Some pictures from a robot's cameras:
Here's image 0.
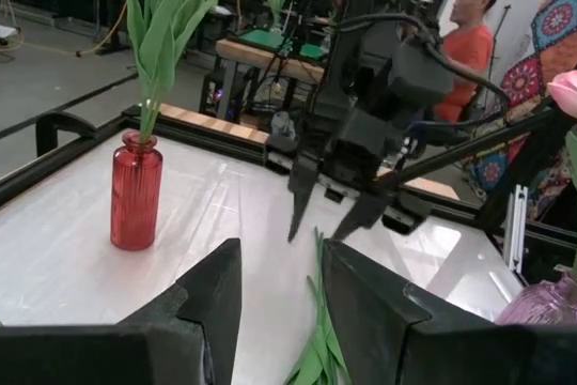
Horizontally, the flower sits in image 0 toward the right.
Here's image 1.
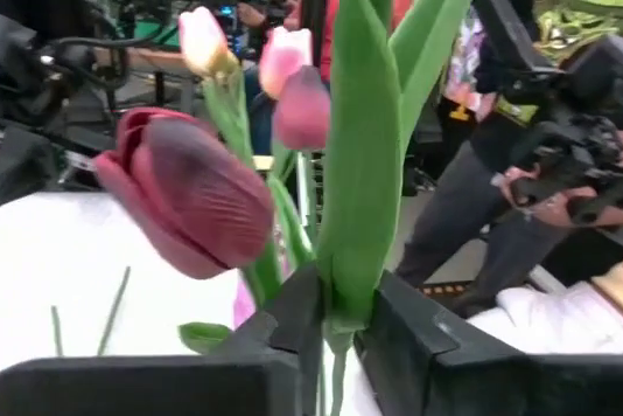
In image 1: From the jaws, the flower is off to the left as seen in the photo.
